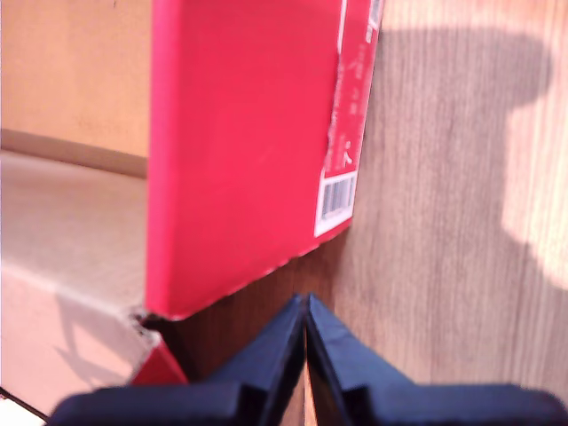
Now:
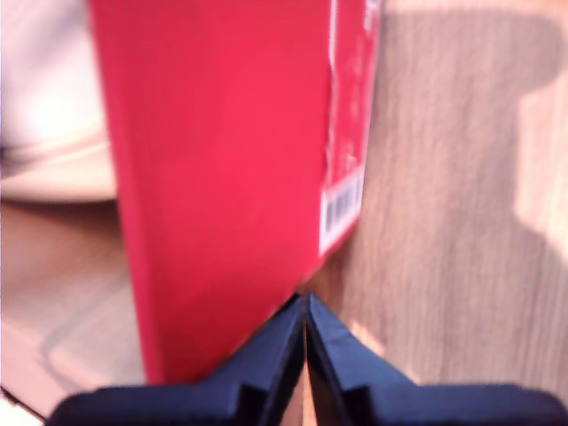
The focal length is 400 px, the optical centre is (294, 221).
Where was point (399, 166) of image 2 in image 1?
[386, 186]
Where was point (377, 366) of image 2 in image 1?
on the gripper
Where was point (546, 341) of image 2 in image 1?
[530, 357]
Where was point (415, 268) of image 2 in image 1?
[403, 285]
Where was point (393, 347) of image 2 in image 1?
hidden
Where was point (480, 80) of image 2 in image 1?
[463, 104]
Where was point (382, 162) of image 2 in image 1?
[369, 182]
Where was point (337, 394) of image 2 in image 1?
on the gripper
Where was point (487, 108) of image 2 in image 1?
[470, 131]
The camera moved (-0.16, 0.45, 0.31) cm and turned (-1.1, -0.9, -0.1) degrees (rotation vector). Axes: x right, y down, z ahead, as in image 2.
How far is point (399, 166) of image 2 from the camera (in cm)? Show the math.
In image 1: (386, 186)
Lens distortion: small
Corrected for the turn = (386, 186) rotated by (1.1, 0.9, 0.1) degrees = (393, 178)
Disparity in y = 178 - 166 = 12 px
Pixels from centre = 178 - 221 = -43 px
Depth = (focal length * move down - pixels from centre * move ahead) / disparity = (400 * 0.45 - (-43) * 0.31) / 12 = (180 - (-13.33)) / 12 = 193.33 / 12 = 16.1 cm
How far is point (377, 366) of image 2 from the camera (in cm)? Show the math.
In image 1: it moves with the camera, so can't triangulate
Depth by eye: about 8.5 cm
